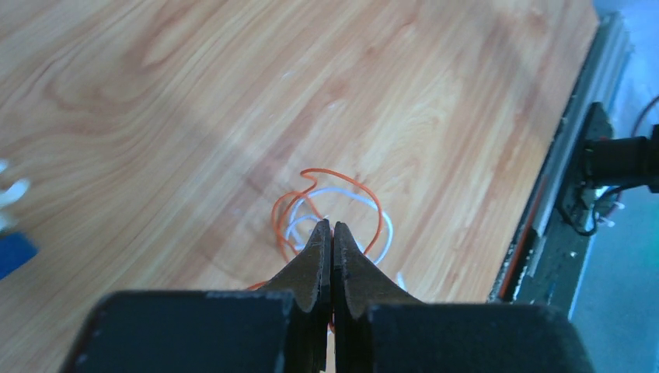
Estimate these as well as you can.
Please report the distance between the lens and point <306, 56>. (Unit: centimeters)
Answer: 24.1 cm
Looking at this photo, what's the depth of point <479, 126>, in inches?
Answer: 13.8 in
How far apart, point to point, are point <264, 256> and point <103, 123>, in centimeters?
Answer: 11.8 cm
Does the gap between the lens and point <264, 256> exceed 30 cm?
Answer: nope
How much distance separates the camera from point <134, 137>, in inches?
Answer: 7.2 in
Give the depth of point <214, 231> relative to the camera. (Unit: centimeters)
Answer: 20.4 cm
